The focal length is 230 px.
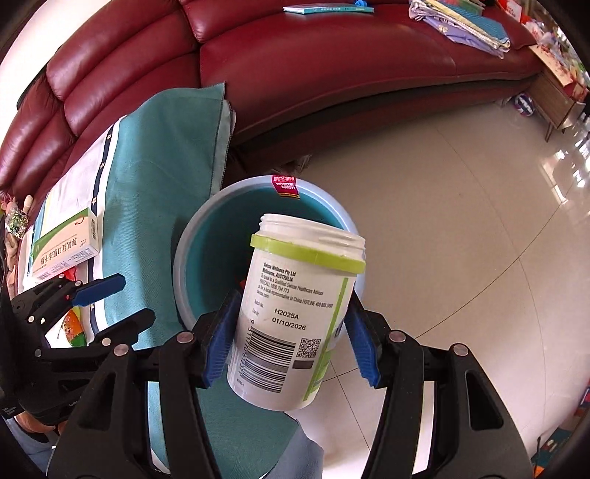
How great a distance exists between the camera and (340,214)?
0.250 meters

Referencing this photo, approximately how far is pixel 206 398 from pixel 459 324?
2.337 ft

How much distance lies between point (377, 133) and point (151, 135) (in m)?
0.773

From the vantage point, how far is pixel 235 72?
409 millimetres

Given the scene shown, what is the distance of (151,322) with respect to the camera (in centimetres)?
14.3

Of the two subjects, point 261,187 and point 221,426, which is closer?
point 221,426

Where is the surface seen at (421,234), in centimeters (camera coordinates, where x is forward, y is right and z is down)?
(63.9, 41.4, -1.0)

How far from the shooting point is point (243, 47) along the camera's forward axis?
0.459 metres

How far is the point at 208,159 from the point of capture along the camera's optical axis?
16.76 inches

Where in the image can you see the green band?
(307,254)

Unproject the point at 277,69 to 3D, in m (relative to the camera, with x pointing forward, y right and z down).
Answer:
(0.398, -0.031, -0.368)

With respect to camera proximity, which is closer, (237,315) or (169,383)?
(169,383)

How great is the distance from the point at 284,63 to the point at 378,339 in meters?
0.542

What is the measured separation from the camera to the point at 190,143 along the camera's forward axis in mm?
404

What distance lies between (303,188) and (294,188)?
0.49 inches

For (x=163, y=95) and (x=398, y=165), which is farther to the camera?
(x=398, y=165)

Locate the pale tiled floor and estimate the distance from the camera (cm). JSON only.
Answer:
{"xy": [460, 220], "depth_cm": 62.1}

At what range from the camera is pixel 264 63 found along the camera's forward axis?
40.6 cm

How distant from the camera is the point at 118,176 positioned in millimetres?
277
